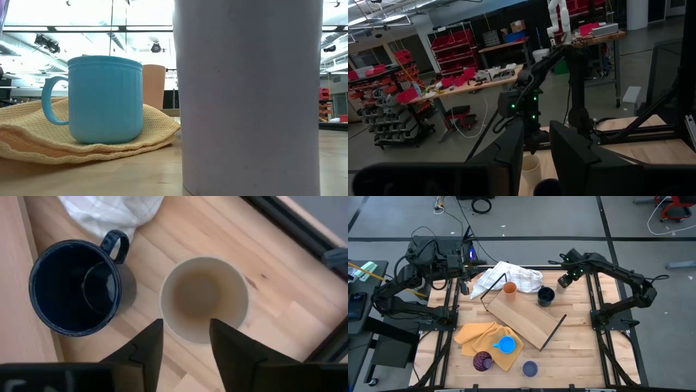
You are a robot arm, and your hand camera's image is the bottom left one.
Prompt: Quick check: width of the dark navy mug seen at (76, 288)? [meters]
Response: 0.096

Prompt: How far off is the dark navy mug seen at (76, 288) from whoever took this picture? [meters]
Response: 0.251

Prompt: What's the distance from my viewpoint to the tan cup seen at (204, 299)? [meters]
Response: 0.261

